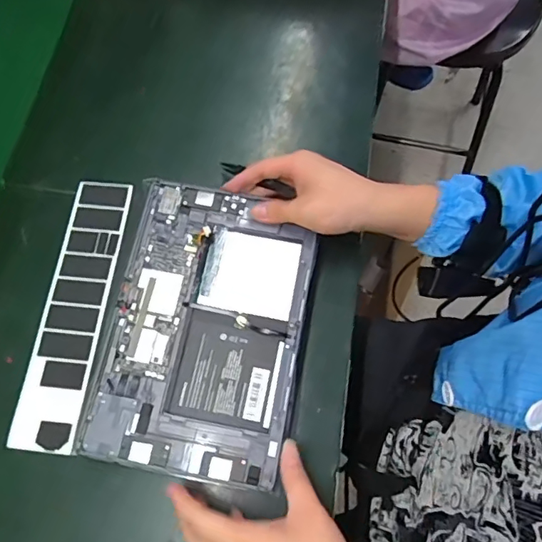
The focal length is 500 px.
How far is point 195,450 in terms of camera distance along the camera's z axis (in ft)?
1.354

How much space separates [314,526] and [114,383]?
0.200 meters

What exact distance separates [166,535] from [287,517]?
0.406ft

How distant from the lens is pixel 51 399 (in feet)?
1.492

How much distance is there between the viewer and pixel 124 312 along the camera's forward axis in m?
0.448

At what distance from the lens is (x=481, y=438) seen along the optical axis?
34.8 centimetres

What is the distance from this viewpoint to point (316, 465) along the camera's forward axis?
0.429 metres

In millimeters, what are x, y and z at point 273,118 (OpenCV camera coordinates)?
(3, -172, 563)

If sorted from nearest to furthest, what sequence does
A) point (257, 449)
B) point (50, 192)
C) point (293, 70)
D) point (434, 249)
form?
point (257, 449)
point (434, 249)
point (50, 192)
point (293, 70)

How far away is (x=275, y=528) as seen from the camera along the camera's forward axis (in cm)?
34.7

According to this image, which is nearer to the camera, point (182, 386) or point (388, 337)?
point (182, 386)

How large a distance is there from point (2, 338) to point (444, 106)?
4.420ft

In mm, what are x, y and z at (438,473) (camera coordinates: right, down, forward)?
(135, 163, 403)

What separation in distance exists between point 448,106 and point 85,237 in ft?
4.105

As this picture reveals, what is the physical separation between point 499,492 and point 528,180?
0.264m

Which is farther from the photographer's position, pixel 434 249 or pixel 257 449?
pixel 434 249

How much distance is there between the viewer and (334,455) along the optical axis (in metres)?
0.432

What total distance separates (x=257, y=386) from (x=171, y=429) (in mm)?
80

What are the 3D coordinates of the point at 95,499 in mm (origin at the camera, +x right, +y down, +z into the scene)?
(-149, 194, 424)

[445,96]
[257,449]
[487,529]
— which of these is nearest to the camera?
[487,529]

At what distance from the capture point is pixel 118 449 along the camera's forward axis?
412 millimetres

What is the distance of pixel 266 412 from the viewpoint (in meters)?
0.421

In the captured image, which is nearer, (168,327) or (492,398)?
(492,398)
